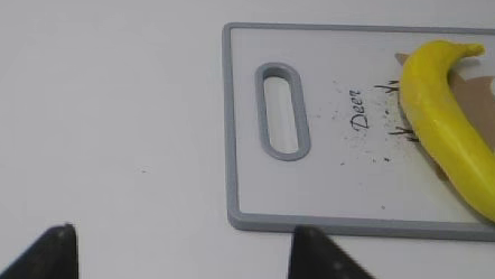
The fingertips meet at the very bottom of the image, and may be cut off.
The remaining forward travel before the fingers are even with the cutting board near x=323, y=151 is 30.2 cm.
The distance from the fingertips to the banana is 35.0 cm.
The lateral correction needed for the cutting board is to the right.
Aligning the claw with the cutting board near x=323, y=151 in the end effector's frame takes 11.5 cm to the right and 10.4 cm down.
